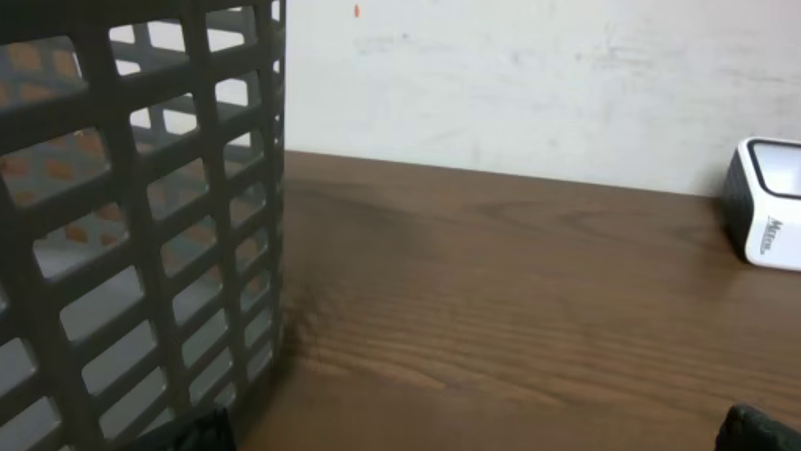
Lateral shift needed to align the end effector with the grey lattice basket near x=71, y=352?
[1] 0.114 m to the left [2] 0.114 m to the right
1
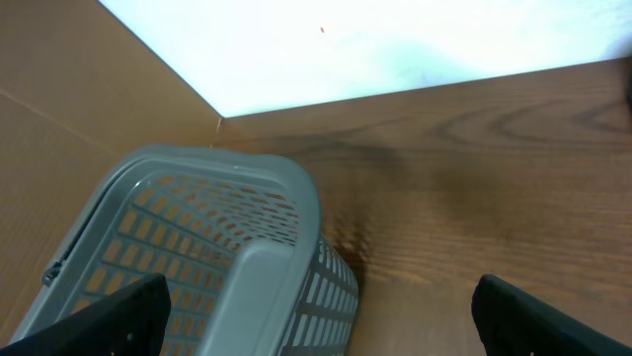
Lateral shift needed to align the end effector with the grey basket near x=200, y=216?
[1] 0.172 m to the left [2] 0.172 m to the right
1
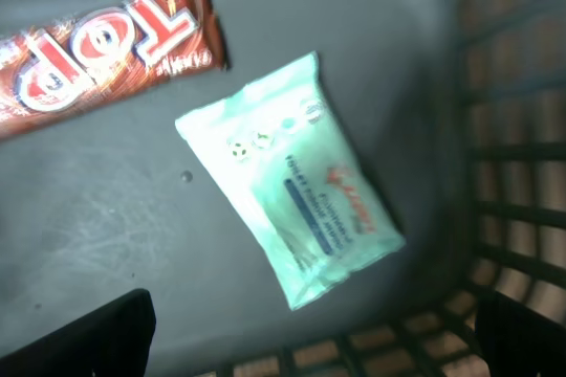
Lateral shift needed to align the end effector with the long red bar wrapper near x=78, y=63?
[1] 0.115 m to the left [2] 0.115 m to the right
1
